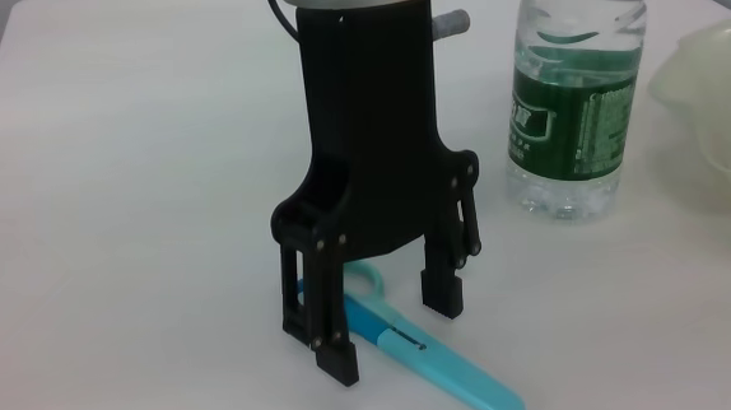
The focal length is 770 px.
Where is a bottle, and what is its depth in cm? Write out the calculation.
Location: (582, 15)
Edge pixels: (516, 57), (637, 73)
Span in pixels = sqrt((637 - 516)**2 + (73 - 57)**2) = 122 px
Physical span ~ 5.7 cm
Depth = focal length * physical span / span in pixels = 770 * 5.7 / 122 = 36.0 cm
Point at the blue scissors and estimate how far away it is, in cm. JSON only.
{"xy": [376, 321], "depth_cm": 34.9}
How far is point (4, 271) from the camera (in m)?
0.406
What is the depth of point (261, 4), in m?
0.721
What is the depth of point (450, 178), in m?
0.307
